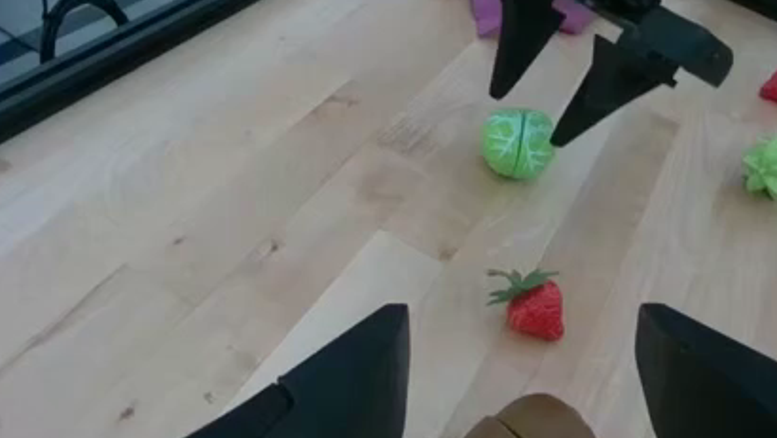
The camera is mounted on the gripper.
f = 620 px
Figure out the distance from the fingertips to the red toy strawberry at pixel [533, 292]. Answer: 23.3 cm.
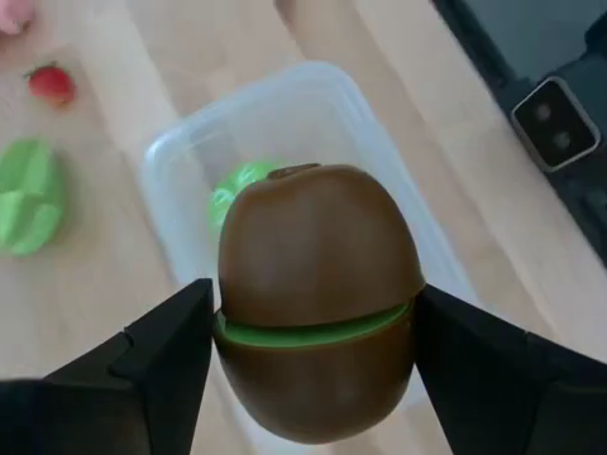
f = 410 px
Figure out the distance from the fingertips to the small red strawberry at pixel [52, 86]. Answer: 26.3 cm.
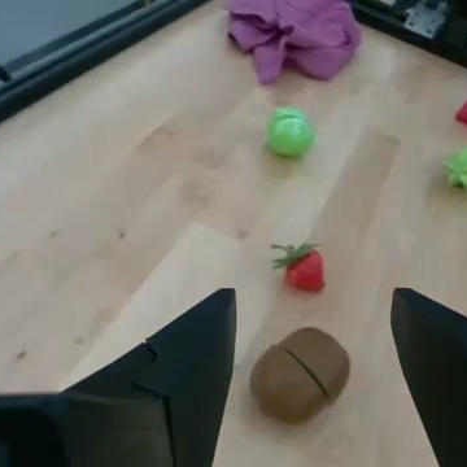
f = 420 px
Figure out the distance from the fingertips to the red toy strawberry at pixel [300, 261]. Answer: 22.9 cm.
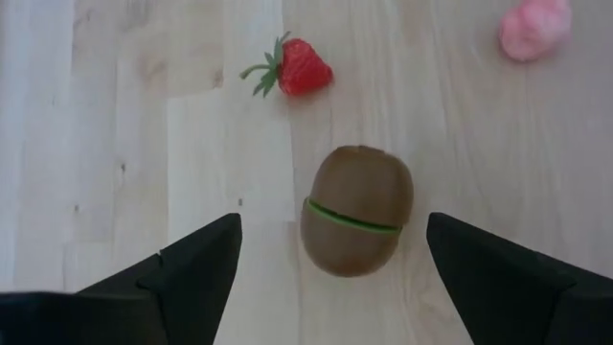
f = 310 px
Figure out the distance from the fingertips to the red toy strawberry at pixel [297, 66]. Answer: 11.3 cm.
